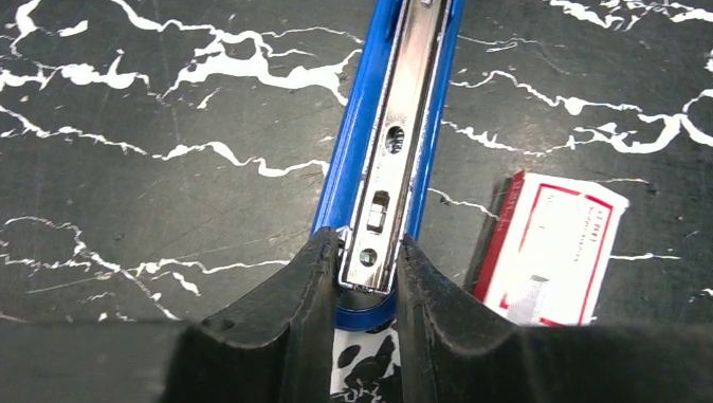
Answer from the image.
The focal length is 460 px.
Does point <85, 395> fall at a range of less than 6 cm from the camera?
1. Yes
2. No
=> 1
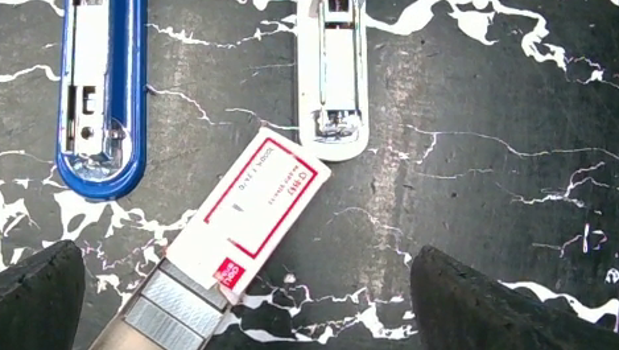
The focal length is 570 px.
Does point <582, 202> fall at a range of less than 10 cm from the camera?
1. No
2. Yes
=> 1
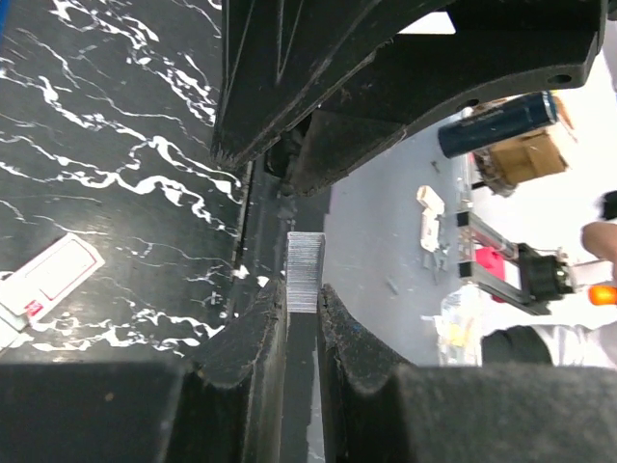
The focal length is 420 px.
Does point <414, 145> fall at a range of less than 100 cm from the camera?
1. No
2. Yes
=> 2
